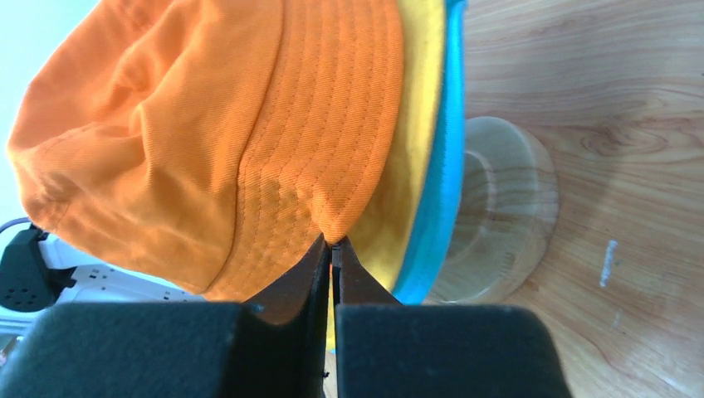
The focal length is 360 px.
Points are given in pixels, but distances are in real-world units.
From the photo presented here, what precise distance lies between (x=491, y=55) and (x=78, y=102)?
31.9cm

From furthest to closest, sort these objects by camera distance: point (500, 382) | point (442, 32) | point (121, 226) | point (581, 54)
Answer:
point (581, 54) > point (121, 226) > point (442, 32) > point (500, 382)

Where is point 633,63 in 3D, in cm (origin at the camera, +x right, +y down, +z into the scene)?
(17.0, -8.0, 21.0)

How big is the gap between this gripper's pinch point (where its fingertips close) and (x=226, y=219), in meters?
0.047

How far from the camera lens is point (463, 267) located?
25.9 cm

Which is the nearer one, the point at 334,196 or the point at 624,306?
the point at 334,196

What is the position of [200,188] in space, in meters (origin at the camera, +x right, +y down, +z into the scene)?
(-0.060, -0.003, 0.144)

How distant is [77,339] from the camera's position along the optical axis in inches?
1.25

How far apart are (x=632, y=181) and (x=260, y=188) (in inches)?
7.80

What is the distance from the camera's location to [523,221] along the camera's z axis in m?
0.227

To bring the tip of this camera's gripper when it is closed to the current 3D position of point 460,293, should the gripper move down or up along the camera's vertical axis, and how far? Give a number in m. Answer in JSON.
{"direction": "down", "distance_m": 0.050}

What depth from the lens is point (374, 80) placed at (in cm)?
14.2

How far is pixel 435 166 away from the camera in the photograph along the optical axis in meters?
0.136

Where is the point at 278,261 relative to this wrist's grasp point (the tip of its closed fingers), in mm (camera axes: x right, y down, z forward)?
(-25, 10, 11)

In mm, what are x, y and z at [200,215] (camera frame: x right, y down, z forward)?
(-62, 8, 150)

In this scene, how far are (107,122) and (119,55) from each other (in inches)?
1.58

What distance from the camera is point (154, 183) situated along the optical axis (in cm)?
14.1

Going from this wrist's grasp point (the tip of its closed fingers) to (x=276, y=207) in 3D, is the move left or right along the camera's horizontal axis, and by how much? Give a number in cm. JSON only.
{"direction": "left", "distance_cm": 2.3}

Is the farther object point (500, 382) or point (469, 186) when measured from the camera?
point (469, 186)

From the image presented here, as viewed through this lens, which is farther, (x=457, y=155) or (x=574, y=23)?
(x=574, y=23)

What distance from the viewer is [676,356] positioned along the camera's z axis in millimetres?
159

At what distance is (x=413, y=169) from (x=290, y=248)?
6.2 centimetres

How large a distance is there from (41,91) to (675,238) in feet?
1.033

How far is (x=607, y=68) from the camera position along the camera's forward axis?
0.735 ft

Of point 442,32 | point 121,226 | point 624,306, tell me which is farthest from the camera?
point 624,306

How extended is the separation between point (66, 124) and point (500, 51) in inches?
12.77

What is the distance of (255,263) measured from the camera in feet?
0.532
